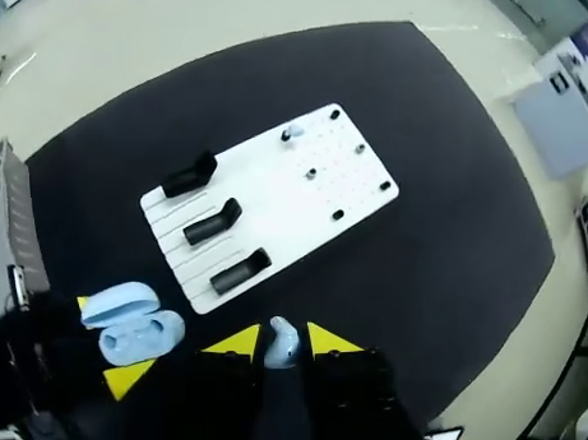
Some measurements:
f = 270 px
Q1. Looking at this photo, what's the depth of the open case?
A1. 11.8 cm from the camera.

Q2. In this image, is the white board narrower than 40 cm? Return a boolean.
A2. true

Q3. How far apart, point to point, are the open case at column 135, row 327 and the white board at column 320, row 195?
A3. It comes to 25.5 cm.

